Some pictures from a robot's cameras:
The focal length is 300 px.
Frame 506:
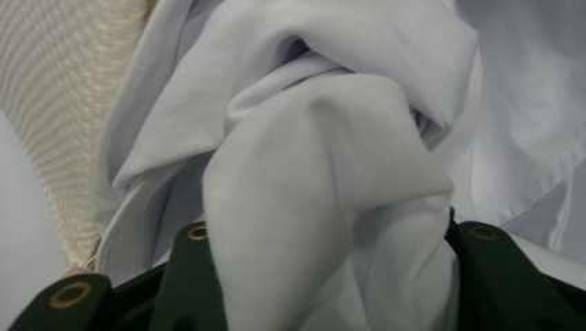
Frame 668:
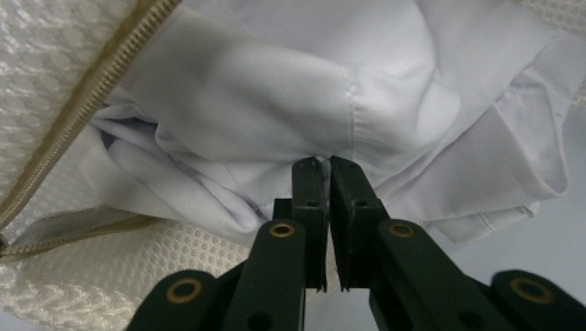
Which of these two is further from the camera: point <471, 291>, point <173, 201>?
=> point <173, 201>
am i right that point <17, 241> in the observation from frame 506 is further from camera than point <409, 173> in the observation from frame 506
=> yep
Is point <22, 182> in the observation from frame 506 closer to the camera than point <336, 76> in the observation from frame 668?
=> nope
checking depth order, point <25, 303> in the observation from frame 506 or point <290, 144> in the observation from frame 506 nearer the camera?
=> point <290, 144> in the observation from frame 506
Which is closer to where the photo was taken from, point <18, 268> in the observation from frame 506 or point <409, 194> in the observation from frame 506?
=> point <409, 194> in the observation from frame 506
